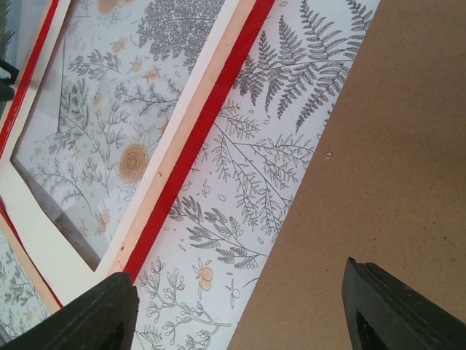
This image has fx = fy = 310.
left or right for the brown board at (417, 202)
Right.

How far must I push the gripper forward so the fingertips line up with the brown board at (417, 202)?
~8.5 cm.

